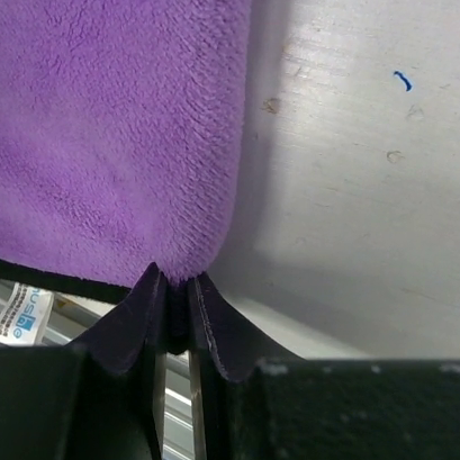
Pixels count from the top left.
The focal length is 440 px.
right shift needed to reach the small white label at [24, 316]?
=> nope
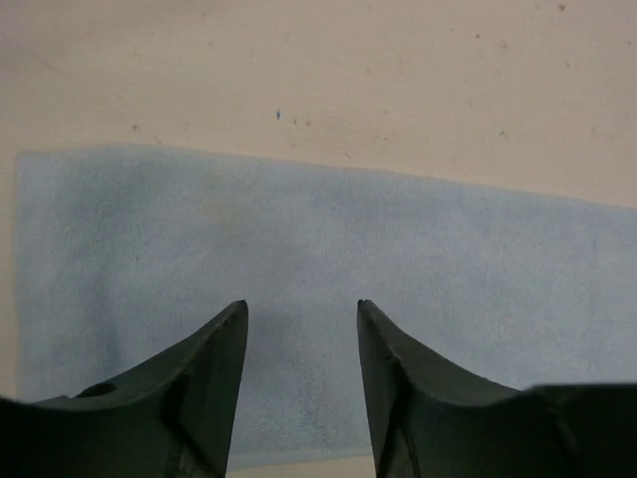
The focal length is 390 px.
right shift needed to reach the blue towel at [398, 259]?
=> yep
